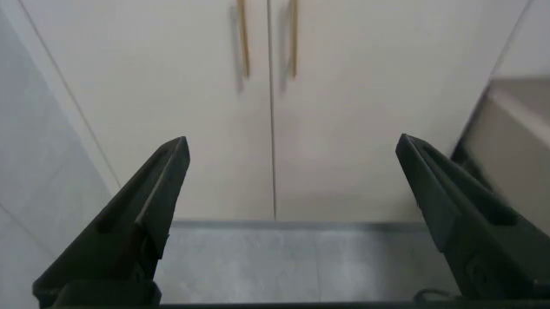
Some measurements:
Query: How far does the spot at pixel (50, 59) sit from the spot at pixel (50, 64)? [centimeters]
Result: 1.2 cm
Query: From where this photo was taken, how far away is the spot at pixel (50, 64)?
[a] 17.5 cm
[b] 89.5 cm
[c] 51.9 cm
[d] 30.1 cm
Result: c
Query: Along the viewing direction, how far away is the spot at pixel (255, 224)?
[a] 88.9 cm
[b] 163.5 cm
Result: a
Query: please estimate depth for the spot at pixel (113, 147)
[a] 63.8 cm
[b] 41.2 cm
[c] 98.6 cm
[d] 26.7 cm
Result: a
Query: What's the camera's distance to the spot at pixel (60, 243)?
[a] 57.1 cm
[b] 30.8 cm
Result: a
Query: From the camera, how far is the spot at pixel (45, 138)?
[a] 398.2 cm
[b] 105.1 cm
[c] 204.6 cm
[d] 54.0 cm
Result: d
